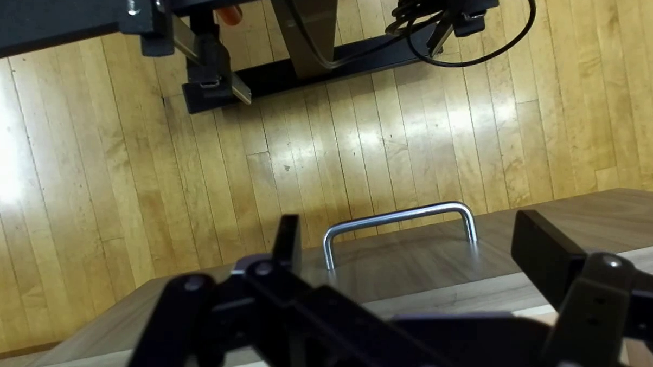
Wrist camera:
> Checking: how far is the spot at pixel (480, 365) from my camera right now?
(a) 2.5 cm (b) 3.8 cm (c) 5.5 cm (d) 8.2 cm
d
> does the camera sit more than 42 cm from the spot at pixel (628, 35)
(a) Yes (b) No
a
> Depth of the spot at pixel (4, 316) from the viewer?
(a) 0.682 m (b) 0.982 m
b
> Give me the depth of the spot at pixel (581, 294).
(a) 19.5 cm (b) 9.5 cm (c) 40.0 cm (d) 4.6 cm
b
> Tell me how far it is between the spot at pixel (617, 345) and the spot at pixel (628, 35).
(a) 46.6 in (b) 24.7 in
a
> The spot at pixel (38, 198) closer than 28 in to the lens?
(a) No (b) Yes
a
